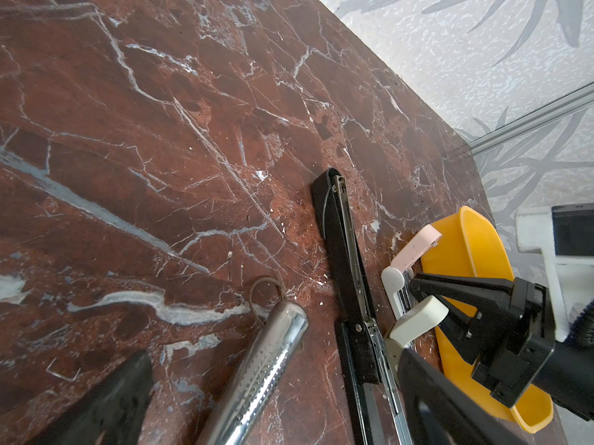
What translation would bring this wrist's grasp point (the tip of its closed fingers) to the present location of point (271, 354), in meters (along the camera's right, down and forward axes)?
(-0.006, 0.024, 0.058)

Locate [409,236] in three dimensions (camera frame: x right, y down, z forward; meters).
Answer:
(0.162, 0.019, 0.384)

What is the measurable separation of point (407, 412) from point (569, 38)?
0.818m

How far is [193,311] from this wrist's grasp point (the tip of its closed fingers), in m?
0.088

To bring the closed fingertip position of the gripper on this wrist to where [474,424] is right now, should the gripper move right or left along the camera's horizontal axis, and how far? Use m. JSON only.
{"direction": "right", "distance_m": 0.052}

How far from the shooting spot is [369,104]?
43.4cm

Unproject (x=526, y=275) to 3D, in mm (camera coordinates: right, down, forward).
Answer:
(577, 126, 694)

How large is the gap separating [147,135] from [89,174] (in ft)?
0.156

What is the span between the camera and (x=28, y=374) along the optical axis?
0.341 ft

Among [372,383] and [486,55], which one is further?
[486,55]

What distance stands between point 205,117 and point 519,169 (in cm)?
88.2

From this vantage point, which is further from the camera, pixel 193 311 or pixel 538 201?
pixel 538 201

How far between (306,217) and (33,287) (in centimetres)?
20.3

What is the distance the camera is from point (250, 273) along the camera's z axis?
0.638 ft

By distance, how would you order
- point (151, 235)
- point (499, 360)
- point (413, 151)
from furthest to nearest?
point (413, 151)
point (499, 360)
point (151, 235)

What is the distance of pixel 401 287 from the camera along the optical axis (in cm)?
29.1

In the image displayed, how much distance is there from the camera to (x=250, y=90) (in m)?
0.255

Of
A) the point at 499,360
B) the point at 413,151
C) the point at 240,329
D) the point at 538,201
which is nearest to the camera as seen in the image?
the point at 240,329

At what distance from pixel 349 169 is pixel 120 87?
25.6 centimetres

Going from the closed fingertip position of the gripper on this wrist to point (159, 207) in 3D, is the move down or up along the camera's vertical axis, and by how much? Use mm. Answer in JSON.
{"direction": "up", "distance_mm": 60}

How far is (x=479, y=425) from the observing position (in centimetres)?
6.4

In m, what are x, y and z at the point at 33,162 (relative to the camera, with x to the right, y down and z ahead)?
(-0.146, -0.031, 0.125)

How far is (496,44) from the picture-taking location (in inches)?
22.29

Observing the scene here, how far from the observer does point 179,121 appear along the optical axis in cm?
19.1

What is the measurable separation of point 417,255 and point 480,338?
0.268ft

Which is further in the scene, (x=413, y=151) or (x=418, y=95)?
(x=418, y=95)

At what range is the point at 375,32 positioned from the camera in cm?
51.9
